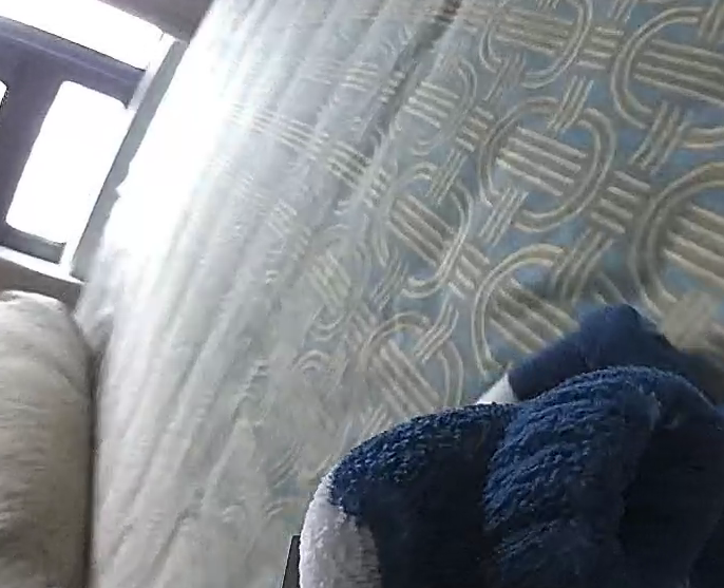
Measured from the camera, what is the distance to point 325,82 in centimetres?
53.9

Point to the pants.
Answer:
(615, 523)

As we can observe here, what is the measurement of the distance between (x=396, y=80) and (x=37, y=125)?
1853 millimetres

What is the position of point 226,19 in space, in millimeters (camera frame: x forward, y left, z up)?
(1010, 223, 465)

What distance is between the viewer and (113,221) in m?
1.208

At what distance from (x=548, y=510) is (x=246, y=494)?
1.174 ft

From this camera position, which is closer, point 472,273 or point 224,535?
point 472,273

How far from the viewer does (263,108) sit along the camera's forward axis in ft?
2.139

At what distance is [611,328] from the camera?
192 mm

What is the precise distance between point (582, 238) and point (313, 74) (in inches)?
15.11

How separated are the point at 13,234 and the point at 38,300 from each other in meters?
1.155

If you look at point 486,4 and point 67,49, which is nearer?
point 486,4

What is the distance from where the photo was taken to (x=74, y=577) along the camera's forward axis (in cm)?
66.6

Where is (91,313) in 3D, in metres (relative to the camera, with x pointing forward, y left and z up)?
(1.126, 0.496, -0.025)

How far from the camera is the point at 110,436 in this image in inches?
30.00

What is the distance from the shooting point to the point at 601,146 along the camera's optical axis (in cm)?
26.5

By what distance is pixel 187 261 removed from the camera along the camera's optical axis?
687mm

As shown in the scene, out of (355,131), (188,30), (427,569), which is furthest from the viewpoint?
(188,30)
